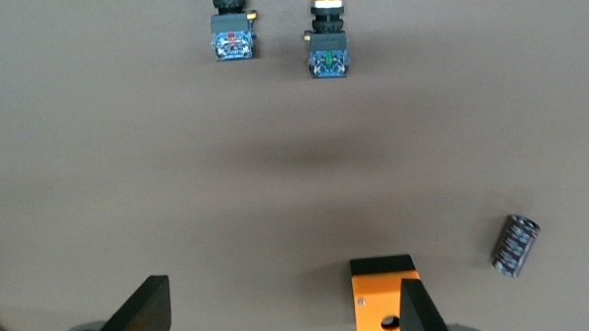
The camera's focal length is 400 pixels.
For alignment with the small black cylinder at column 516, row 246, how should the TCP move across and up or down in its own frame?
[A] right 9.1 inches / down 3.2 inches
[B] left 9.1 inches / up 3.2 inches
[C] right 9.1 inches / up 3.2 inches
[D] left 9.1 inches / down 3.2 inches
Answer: [A] right 9.1 inches / down 3.2 inches
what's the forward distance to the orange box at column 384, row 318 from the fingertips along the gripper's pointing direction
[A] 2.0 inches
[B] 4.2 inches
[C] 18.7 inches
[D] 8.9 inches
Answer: [D] 8.9 inches
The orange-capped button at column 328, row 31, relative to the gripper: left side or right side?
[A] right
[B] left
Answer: [A] right
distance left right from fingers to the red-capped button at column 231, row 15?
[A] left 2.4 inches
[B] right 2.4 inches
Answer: [A] left 2.4 inches
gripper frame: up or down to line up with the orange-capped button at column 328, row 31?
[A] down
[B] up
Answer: [B] up
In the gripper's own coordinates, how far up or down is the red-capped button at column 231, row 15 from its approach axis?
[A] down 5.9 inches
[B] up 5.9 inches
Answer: [B] up 5.9 inches
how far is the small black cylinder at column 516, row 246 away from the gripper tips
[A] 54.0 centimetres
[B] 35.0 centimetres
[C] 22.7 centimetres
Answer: [B] 35.0 centimetres
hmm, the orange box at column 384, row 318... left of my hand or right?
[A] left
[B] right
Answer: [B] right
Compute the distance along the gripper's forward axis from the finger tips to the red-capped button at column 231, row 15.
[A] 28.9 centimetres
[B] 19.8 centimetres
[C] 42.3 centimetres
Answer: [B] 19.8 centimetres
